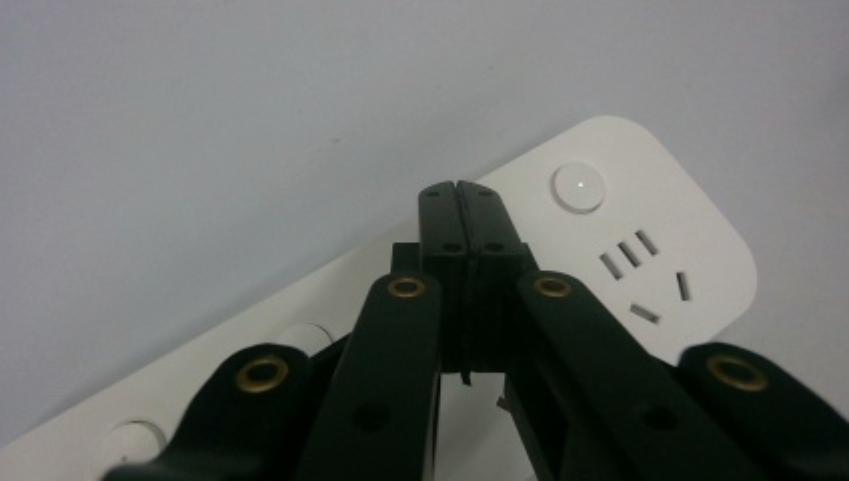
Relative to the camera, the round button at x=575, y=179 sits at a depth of 12.2 centimeters.
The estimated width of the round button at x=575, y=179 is 1.4 centimeters.
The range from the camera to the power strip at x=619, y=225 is 12.0 centimeters.
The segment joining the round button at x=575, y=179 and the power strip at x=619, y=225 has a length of 1.8 centimeters.
